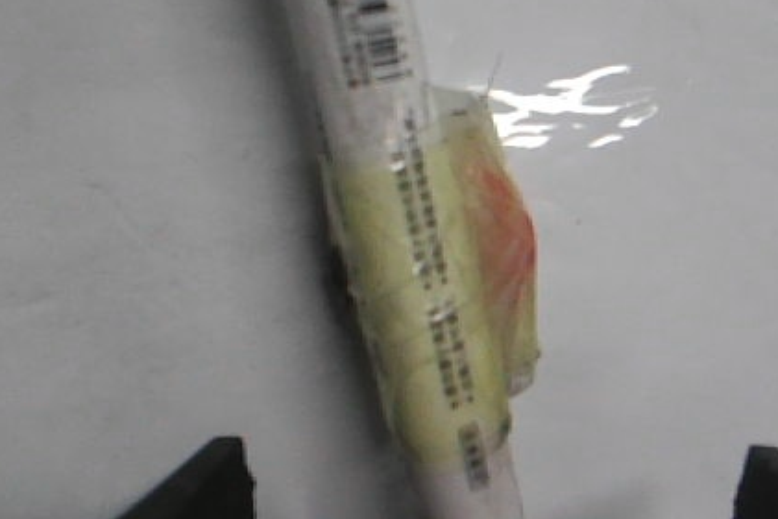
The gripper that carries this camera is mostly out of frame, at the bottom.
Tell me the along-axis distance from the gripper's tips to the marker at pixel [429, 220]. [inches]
0.6 inches
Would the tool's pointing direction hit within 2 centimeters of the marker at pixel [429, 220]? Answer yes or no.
No
